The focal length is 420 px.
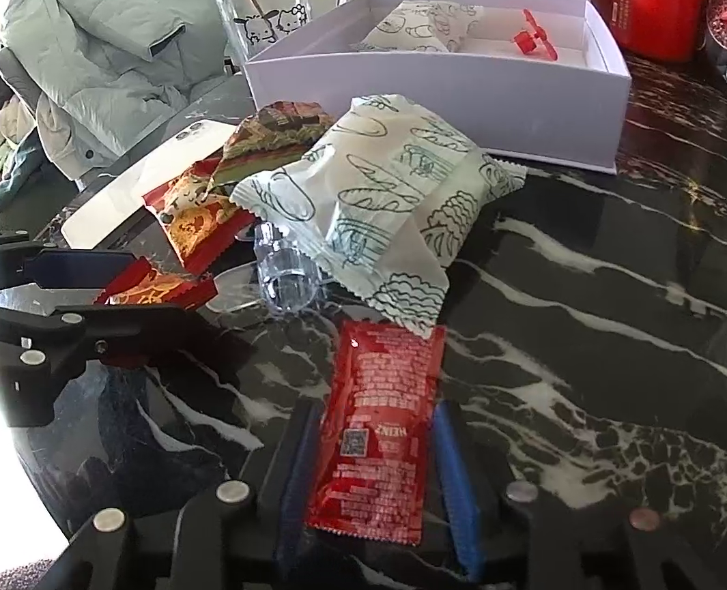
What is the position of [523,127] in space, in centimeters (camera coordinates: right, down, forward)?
(8.4, -8.9, 19.7)

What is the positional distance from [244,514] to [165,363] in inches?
4.40

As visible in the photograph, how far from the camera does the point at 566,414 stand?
123mm

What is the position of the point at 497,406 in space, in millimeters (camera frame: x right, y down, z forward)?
(44, 37, 130)

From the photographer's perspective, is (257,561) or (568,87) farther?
(568,87)

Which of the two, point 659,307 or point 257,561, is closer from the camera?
point 257,561

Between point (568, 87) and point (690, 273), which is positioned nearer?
point (690, 273)

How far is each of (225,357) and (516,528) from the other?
0.13 meters

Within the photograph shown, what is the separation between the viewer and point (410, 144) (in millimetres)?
155

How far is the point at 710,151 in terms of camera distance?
200 millimetres

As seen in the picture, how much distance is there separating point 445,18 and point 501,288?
270 millimetres

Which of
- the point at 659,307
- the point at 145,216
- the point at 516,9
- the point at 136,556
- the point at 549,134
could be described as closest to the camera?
the point at 136,556

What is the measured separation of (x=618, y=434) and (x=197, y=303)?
0.16 m

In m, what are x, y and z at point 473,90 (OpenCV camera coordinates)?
(0.056, -0.105, 0.192)

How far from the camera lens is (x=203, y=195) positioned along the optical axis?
0.632 ft

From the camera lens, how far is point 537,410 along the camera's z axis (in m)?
0.13

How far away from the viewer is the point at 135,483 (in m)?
0.13

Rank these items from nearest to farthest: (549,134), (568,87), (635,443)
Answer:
(635,443) < (568,87) < (549,134)

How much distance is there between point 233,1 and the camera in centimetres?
26.5

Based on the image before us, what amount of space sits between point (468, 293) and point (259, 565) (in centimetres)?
12.5

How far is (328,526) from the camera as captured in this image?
0.11 m

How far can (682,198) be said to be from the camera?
6.92 inches

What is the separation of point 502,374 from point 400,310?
42mm
